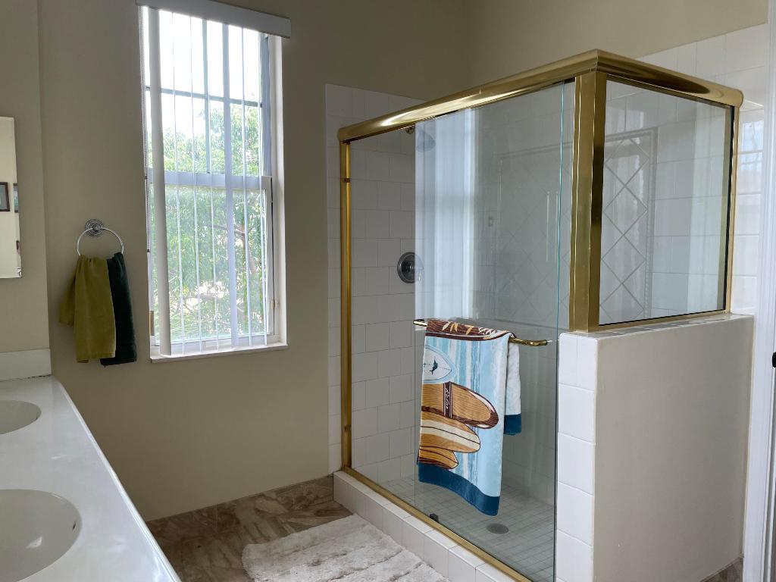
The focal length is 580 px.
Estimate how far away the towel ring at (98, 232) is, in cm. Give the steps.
Edge pixels: (75, 244), (124, 244)
True span ~ 19.4 cm
Span in pixels = 124 - 75 = 49 px
Depth = focal length * true span / span in pixels = 580 * 19.4 / 49 = 229.6 cm
